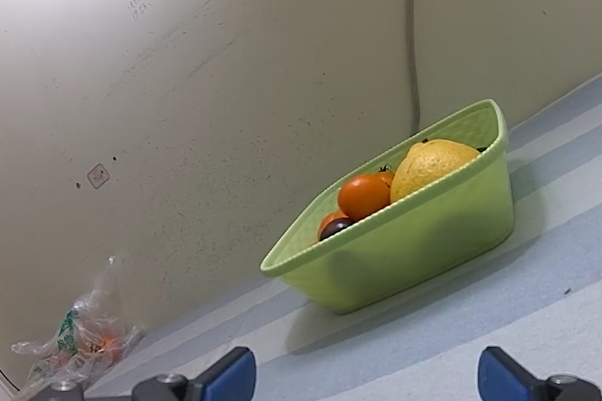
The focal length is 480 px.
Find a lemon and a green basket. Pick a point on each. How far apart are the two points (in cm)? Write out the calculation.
Lemon: pixel (427, 161), depth: about 26.5 cm
Green basket: pixel (449, 222), depth: about 25.8 cm
Difference across the image: about 3.6 cm
Depth difference = 26.5 - 25.8 = 0.7 cm
Distance = sqrt(difference across the image^2 + depth difference^2) = sqrt(3.6^2 + 0.7^2) = 3.7 cm
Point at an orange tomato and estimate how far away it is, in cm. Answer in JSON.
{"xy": [356, 199], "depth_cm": 30.8}
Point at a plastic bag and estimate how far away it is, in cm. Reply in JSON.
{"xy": [93, 336], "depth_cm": 61.7}
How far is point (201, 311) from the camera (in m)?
0.571
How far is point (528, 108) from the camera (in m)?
0.476
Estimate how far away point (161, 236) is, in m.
0.587
